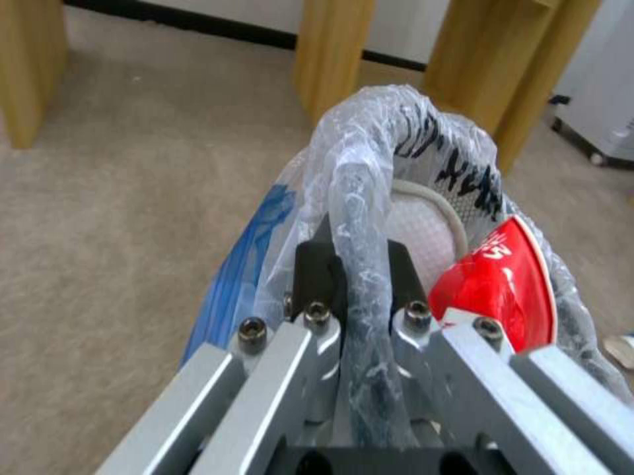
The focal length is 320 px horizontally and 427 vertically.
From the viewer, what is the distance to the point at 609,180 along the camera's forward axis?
1.403m

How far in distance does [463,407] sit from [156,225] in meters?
0.584

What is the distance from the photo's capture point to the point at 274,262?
13.5 centimetres

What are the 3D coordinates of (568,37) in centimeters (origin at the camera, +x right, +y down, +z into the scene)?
(71.0, -42.2, 89.1)

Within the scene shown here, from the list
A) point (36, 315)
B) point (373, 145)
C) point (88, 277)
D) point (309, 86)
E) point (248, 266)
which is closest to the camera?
point (373, 145)

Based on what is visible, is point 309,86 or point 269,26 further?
point 269,26

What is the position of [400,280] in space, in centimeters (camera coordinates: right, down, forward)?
(2.7, 1.1, 10.3)

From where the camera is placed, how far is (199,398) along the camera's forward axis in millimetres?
69

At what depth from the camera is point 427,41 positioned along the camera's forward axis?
147.3cm

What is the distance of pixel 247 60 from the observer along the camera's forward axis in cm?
111.3

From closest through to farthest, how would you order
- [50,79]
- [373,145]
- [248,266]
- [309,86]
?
1. [373,145]
2. [248,266]
3. [50,79]
4. [309,86]

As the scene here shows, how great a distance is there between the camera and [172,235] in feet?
1.819

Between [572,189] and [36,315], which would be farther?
[572,189]

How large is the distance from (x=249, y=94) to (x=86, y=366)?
2.381ft

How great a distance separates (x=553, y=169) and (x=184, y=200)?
4.623 ft

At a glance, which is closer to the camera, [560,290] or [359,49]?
[560,290]

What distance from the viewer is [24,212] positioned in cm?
50.3

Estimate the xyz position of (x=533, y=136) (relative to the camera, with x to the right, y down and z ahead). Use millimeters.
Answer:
(1026, -355, 1494)

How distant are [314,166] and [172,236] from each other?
490 millimetres

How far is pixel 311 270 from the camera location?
0.102 meters

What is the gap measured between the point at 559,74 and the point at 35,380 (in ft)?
4.227

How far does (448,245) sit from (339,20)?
28.95 inches

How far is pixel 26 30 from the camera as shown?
23.11 inches
